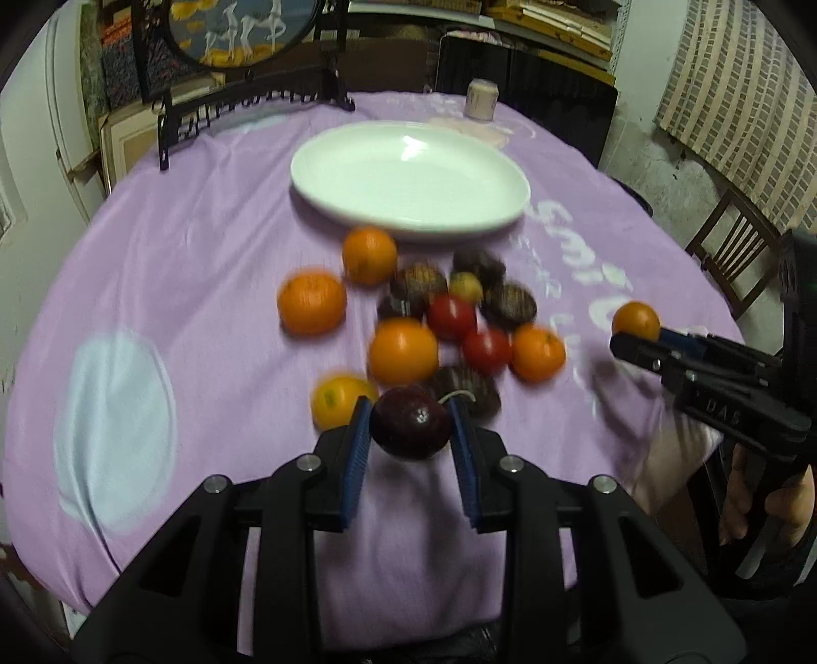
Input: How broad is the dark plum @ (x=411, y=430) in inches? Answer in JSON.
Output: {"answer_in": 1}
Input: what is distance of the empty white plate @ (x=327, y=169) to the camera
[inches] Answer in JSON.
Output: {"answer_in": 13}
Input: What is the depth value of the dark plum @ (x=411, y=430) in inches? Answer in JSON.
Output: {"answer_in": 4}
